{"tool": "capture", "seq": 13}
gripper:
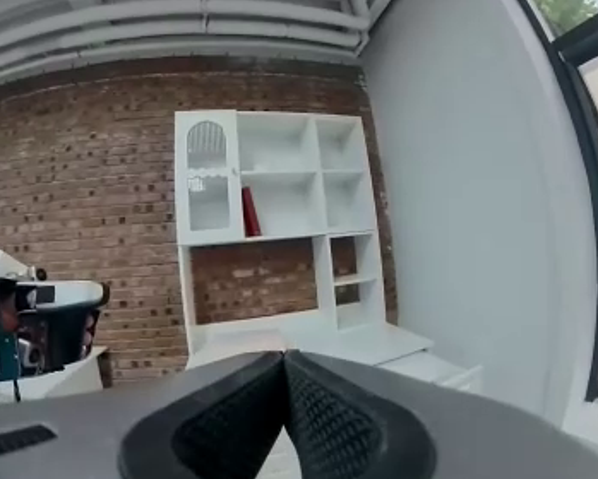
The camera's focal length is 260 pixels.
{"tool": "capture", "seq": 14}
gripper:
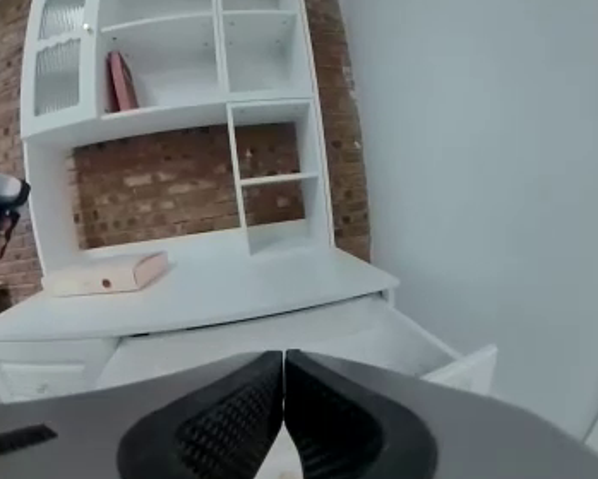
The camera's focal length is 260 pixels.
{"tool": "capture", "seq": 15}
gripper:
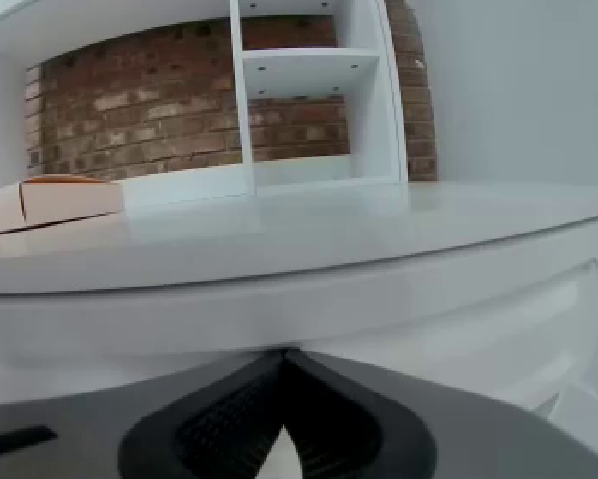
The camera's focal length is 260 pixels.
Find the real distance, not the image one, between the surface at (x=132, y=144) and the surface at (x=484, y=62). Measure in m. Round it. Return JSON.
{"answer_m": 1.0}
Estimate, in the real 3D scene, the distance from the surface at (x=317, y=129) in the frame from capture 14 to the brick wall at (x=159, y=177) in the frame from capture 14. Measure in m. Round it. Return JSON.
{"answer_m": 0.7}
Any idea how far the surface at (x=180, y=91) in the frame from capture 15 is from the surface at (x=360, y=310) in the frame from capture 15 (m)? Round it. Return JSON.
{"answer_m": 0.8}
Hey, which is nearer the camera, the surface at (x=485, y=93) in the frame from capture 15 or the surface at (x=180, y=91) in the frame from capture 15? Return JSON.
{"answer": "surface at (x=485, y=93) in the frame from capture 15"}
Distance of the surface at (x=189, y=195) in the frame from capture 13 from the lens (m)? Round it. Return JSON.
{"answer_m": 1.1}
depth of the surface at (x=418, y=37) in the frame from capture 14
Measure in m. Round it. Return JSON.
{"answer_m": 0.7}
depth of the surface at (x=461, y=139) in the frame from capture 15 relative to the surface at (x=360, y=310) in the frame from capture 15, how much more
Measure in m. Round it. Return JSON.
{"answer_m": 0.6}
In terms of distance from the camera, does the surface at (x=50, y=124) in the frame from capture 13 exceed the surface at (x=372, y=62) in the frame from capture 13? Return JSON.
{"answer": false}
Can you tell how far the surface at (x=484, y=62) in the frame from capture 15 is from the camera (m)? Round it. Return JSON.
{"answer_m": 0.5}
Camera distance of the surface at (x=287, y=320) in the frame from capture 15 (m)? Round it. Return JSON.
{"answer_m": 0.1}
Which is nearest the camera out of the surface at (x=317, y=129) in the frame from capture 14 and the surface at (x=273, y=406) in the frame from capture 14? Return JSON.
{"answer": "surface at (x=273, y=406) in the frame from capture 14"}
